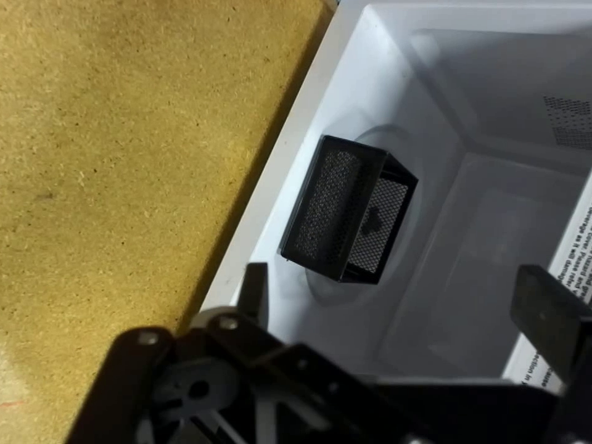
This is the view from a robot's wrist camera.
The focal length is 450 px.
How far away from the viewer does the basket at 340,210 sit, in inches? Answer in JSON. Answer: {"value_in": 14.9}
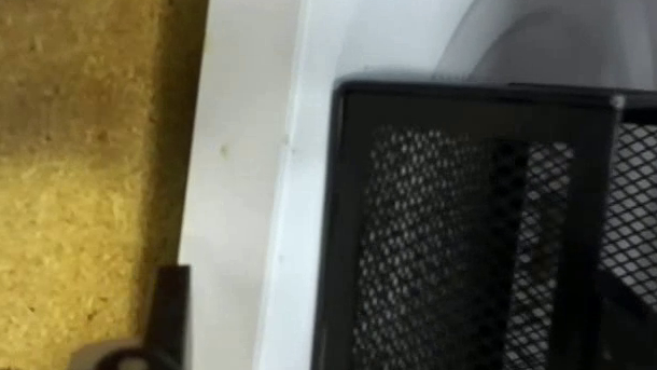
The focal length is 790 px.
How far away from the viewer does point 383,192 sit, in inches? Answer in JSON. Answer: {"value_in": 7.6}
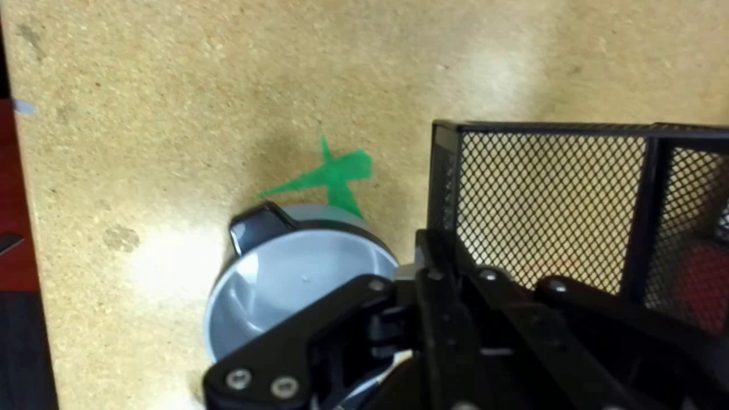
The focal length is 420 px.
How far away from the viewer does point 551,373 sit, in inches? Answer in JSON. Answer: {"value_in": 3.2}
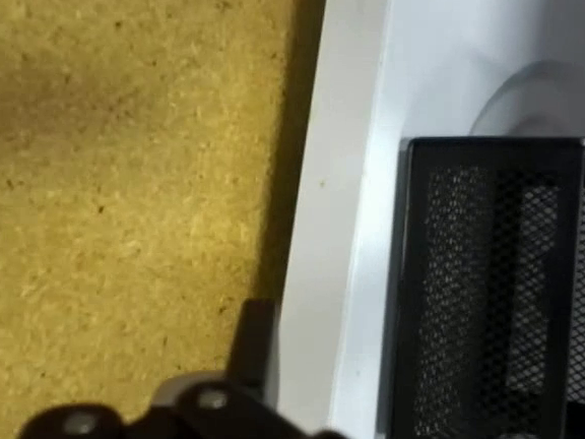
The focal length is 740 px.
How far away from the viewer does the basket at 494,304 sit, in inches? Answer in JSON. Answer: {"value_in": 9.8}
